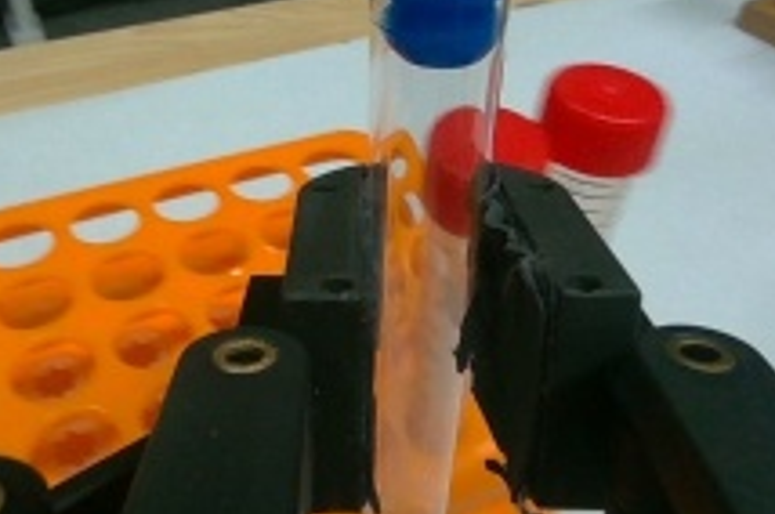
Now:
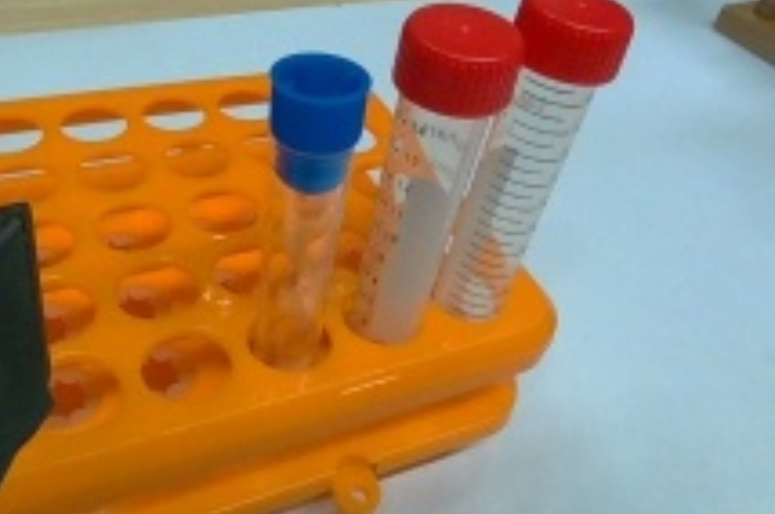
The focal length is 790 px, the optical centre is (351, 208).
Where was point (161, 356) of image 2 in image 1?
hidden
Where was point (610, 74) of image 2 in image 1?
[643, 162]
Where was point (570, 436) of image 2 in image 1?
hidden
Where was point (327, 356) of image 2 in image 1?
hidden
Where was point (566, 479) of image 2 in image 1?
out of view
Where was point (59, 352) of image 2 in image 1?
hidden
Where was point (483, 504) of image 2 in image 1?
out of view
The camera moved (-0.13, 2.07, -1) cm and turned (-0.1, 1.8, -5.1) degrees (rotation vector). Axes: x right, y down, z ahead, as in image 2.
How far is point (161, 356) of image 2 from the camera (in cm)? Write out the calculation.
In image 1: hidden, so can't triangulate
Depth by eye ≈ 16.5 cm
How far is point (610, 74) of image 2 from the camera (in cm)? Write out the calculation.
In image 1: (643, 162)
Lens distortion: small
With the camera's turn undone = (643, 162) rotated by (0.1, -1.8, 5.1) degrees = (618, 186)
Shift in y = 186 - 74 = 112 px
Pixels from centre = 186 - 208 = -22 px
Depth = (focal length · move down - pixels from centre · move ahead) / shift = (790 · 2.07 - (-22) · (-1)) / 112 = (1635.3 - 22) / 112 = 1613.3 / 112 = 14.4 cm
